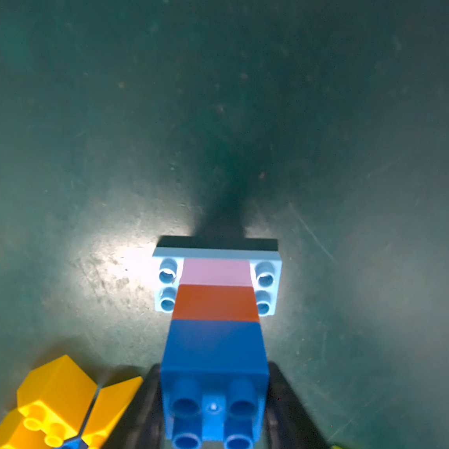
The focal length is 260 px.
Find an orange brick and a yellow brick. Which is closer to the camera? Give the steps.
Orange brick: at (202, 302), depth ≈ 10.2 cm
Yellow brick: at (56, 390), depth ≈ 15.4 cm
Compare the depths: 10.2 < 15.4
Answer: orange brick
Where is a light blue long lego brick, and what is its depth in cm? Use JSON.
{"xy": [265, 261], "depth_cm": 12.7}
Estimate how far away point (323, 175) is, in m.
0.119
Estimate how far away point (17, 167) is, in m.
0.121
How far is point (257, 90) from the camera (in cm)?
10.6
